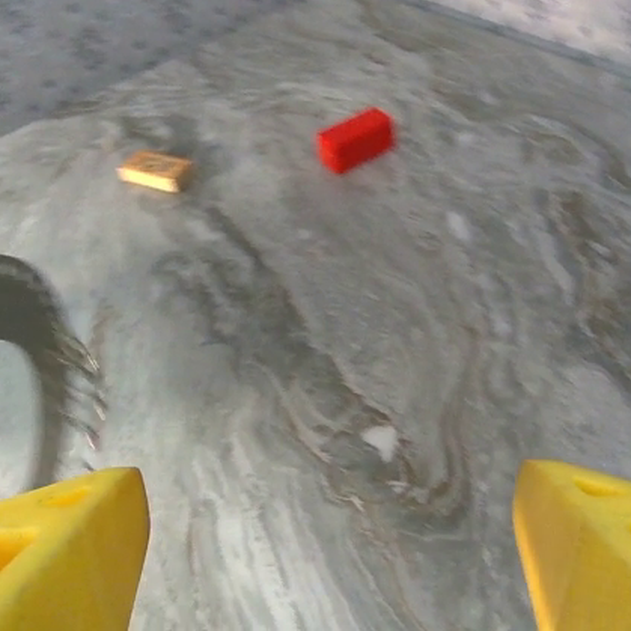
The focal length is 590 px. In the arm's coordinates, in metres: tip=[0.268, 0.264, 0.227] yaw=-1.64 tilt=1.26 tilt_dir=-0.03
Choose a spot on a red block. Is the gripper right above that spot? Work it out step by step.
Red block: pixel (356, 139)
Going straight down, the gripper lands: below the picture
Gap right in the picture ≈ 0.006 m
Gap up in the picture ≈ 0.379 m
Picture right, in the arm's axes = (cos(yaw), sin(yaw)) = (cos(-1.64), sin(-1.64)) = (-0.069, -0.998)
Picture up, in the arm's axes = (-sin(yaw), cos(yaw)) = (0.998, -0.069)
Move = gap right × picture right + gap up × picture up = 0.006 × (-0.069, -0.998) + 0.379 × (0.998, -0.069) = (0.378, -0.032) m
New position = tip + move = (0.268, 0.264) + (0.378, -0.032) = (0.646, 0.232) m
Length of the move = √(0.378² + (-0.032)²) = 0.379 m
Lined up (within 0.02 m)? 0.379 ≥ 0.02, so no
